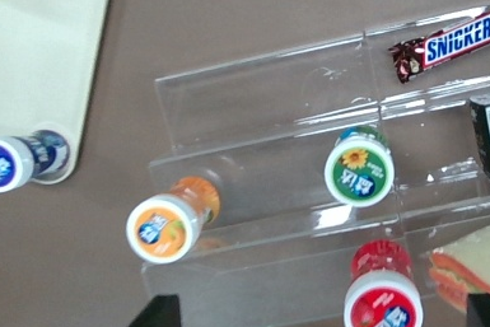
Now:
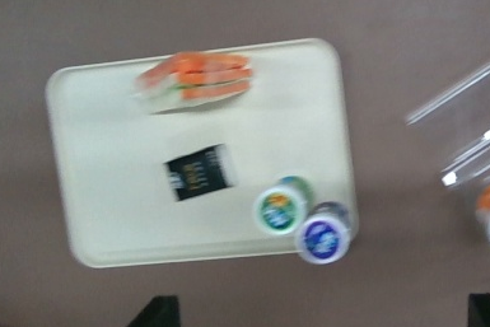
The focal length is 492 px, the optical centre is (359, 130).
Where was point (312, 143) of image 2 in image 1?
[58, 64]
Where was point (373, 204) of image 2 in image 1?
[101, 152]
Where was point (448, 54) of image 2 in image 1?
[230, 28]
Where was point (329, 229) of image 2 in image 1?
[3, 155]
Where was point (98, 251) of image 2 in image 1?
out of view
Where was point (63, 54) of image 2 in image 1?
out of view
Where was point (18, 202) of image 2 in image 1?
out of view
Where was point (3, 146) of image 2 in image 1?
out of view
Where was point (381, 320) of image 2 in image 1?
[72, 272]
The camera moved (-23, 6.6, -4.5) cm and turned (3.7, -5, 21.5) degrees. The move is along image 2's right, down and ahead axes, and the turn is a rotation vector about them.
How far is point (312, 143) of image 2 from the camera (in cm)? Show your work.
Match in image 1: (58, 64)
Lens distortion: small
With the camera's turn undone = (58, 64) rotated by (-3.7, 5, -21.5) degrees = (116, 199)
Parallax in x = 116 - 312 = -196 px
Pixels from centre = 116 - 359 = -243 px
Depth = (focal length × move right - pixels from centre × move ahead) / parallax = (492 × (-23) - (-243) × (-4.5)) / (-196) = (-11316 - 1093.5) / (-196) = -12409.5 / (-196) = 63.3 cm
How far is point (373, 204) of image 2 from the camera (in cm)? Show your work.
Match in image 1: (101, 152)
Lens distortion: small
With the camera's turn undone = (101, 152) rotated by (-3.7, 5, -21.5) degrees = (181, 265)
Parallax in x = 181 - 373 = -192 px
Pixels from centre = 181 - 359 = -178 px
Depth = (focal length × move right - pixels from centre × move ahead) / parallax = (492 × (-23) - (-178) × (-4.5)) / (-192) = (-11316 - 801) / (-192) = -12117 / (-192) = 63.1 cm
